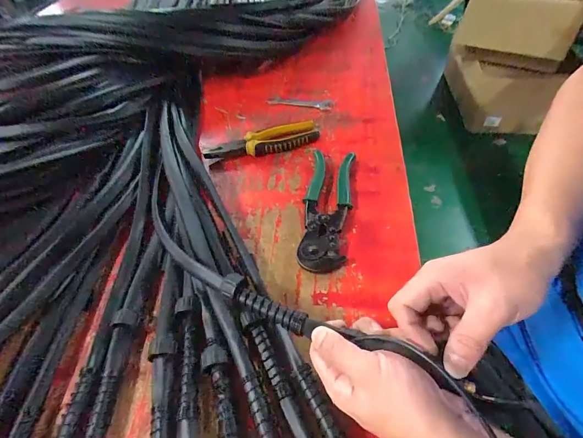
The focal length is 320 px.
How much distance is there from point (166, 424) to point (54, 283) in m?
0.246

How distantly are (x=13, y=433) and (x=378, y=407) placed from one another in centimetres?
34.0

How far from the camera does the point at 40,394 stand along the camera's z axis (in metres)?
0.329

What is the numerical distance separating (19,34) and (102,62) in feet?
0.878

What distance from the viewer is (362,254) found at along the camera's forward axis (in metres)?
0.412

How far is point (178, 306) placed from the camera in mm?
348

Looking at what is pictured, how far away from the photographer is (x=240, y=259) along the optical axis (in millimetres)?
404

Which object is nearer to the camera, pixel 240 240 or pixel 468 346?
pixel 468 346

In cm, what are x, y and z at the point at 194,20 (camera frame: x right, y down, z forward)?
(-19.3, -39.6, 63.3)

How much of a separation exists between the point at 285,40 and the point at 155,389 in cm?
75.5

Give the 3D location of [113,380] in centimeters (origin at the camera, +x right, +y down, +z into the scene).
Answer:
(-18.3, 16.5, 32.5)

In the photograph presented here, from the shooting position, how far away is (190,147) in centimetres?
53.8

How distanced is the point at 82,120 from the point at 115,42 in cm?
18.7

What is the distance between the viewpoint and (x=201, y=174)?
0.507 metres

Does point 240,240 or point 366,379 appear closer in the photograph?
point 366,379

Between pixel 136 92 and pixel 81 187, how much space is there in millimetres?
229

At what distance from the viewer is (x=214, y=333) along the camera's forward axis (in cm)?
33.5

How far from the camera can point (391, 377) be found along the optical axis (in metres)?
0.238

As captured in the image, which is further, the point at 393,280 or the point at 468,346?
the point at 393,280

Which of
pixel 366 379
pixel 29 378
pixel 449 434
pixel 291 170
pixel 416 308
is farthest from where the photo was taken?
pixel 291 170

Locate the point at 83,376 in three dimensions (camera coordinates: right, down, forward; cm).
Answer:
(-21.0, 15.9, 32.1)

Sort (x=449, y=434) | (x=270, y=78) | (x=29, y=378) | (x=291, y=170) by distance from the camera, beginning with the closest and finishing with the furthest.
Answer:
(x=449, y=434), (x=29, y=378), (x=291, y=170), (x=270, y=78)

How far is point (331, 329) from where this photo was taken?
0.291 m
